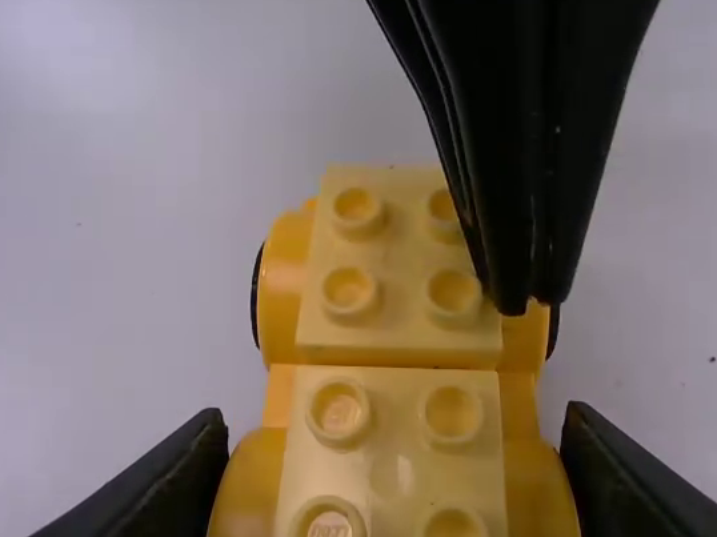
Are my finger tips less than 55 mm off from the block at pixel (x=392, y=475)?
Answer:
yes
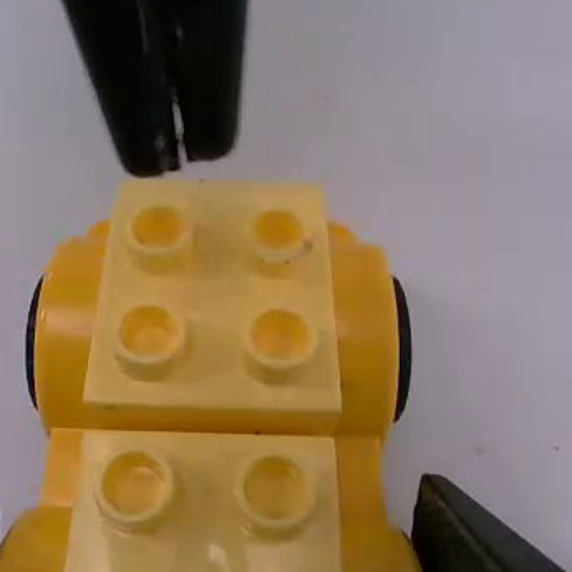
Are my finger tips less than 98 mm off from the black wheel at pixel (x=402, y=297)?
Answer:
yes
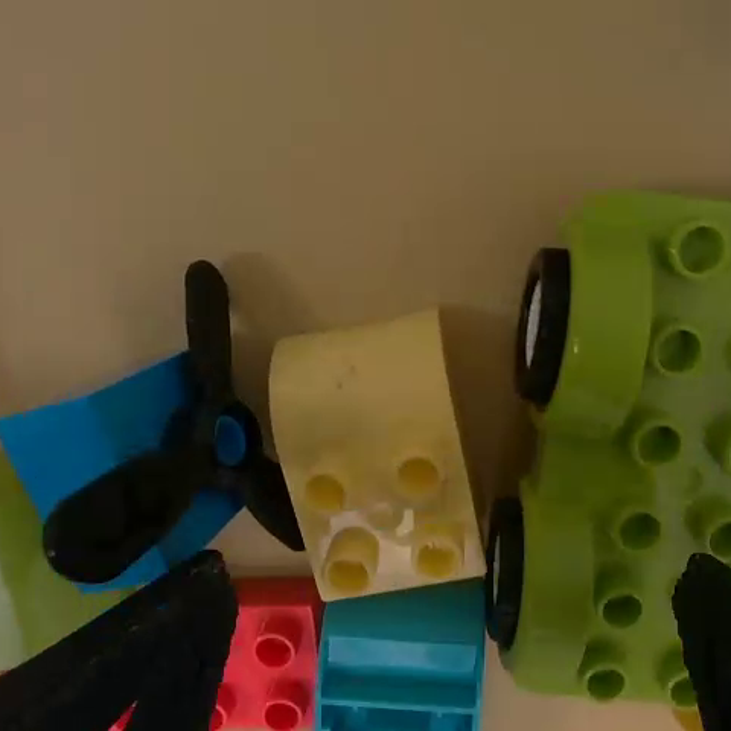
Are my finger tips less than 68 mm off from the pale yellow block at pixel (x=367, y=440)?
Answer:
yes
